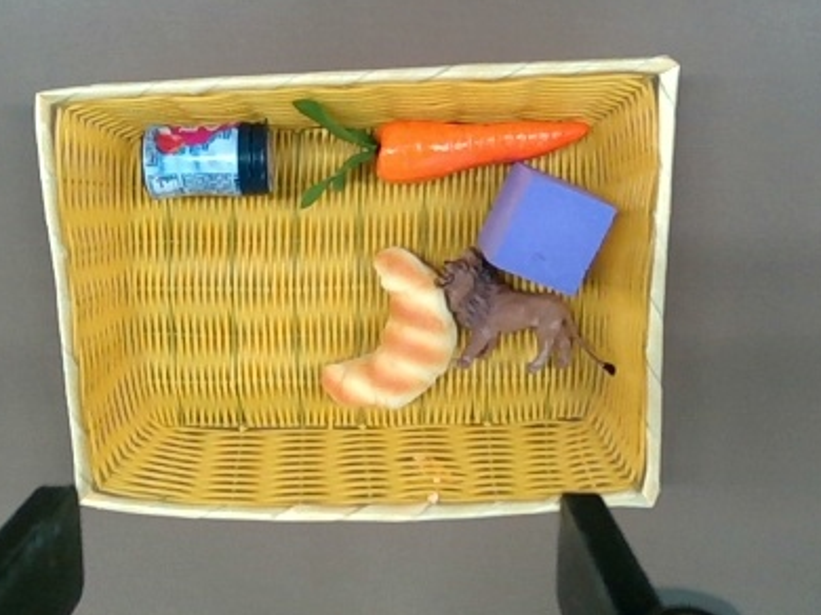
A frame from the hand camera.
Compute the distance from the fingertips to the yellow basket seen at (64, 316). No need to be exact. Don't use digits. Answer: forty-one centimetres
